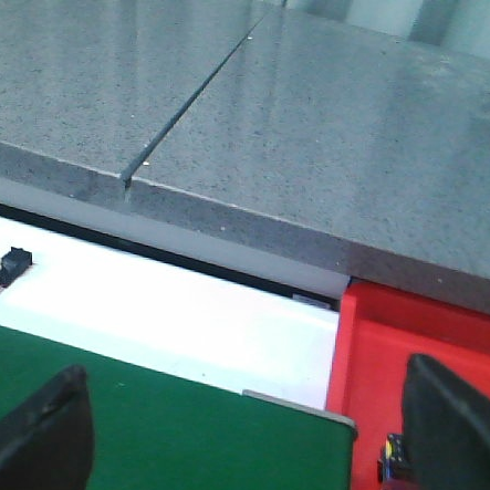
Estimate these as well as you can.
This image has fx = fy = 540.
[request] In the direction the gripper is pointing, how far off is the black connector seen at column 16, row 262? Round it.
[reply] 14 inches
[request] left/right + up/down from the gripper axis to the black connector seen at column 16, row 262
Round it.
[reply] left by 8 inches, down by 4 inches
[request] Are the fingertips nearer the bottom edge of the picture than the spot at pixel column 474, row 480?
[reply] no
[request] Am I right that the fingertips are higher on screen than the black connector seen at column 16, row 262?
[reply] no
